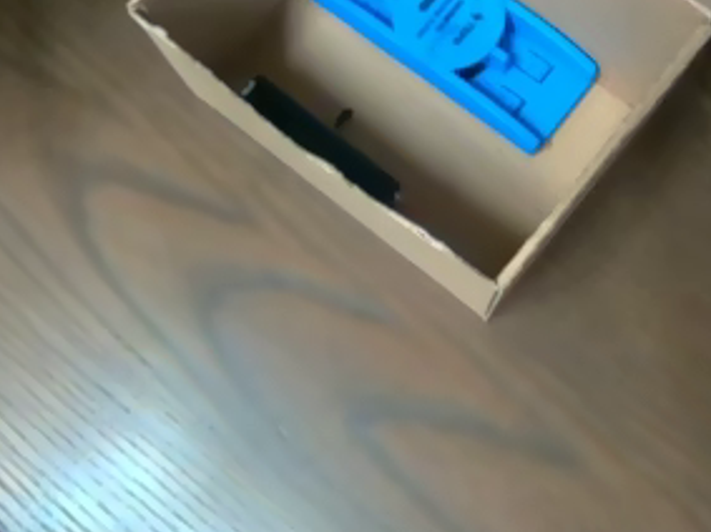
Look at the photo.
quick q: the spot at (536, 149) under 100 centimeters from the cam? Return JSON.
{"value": true}
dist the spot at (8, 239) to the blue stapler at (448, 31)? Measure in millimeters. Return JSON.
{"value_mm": 249}
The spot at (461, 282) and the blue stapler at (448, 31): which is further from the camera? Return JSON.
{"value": "blue stapler at (448, 31)"}
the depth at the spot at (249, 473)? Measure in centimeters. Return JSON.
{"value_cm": 39.5}
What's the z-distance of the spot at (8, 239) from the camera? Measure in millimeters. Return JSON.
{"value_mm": 429}
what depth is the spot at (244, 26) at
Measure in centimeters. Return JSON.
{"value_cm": 41.5}
